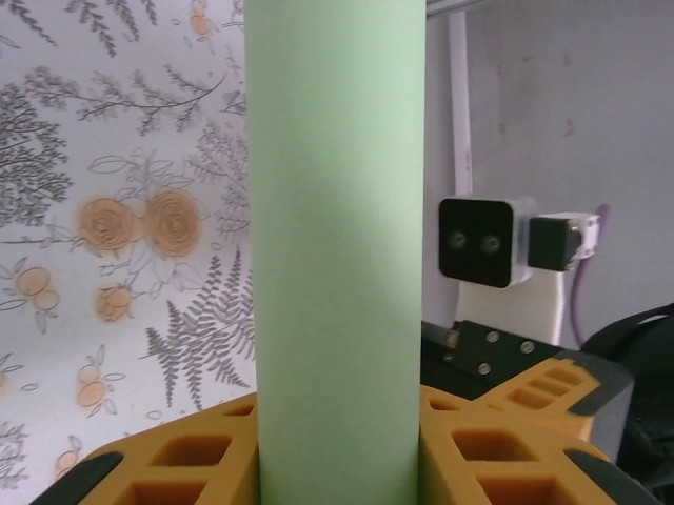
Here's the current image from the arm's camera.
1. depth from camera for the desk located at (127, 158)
22 cm
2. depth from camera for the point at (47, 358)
18 cm
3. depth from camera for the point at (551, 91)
62 cm
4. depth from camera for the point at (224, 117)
28 cm
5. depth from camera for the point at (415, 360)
6 cm
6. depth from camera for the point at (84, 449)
20 cm
